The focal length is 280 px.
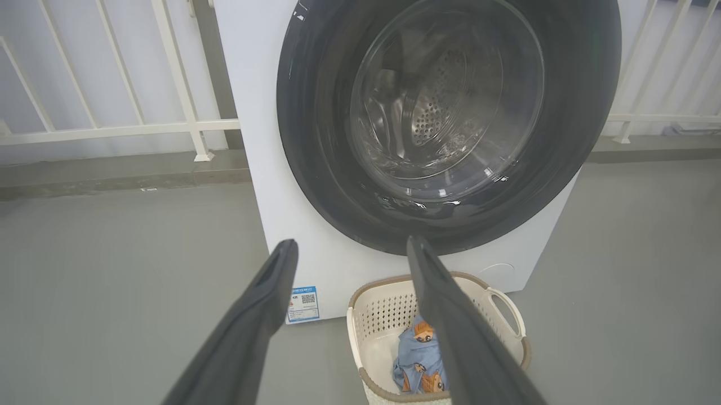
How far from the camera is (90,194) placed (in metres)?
1.041

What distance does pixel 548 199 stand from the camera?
0.458 meters

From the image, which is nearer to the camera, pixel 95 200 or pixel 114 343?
pixel 114 343

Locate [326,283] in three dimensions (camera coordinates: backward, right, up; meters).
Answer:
(-0.534, -0.063, -0.167)

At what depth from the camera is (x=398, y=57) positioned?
0.384 m

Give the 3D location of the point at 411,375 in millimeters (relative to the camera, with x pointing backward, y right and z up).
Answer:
(-477, 90, -310)

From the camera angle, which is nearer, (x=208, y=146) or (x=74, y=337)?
(x=74, y=337)

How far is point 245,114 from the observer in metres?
0.352

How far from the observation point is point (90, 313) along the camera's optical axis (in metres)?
0.606

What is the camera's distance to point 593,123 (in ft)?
1.294

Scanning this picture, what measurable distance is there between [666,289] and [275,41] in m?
1.060

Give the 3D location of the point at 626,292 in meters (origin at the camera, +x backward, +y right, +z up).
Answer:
(-0.679, 0.682, -0.245)

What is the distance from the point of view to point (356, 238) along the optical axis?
45.1 centimetres

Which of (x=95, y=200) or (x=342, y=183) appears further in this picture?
(x=95, y=200)

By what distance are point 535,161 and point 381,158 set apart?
0.805 ft

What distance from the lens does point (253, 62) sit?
323 mm

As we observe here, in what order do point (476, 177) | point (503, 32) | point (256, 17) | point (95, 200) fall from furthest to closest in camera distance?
point (95, 200) → point (476, 177) → point (503, 32) → point (256, 17)

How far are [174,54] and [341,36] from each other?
875mm

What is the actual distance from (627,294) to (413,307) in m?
0.574

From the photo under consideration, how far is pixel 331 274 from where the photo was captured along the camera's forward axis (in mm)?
524

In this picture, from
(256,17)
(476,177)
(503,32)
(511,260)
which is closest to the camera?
(256,17)

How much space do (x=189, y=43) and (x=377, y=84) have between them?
2.896 feet

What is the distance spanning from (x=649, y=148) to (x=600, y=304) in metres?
1.243
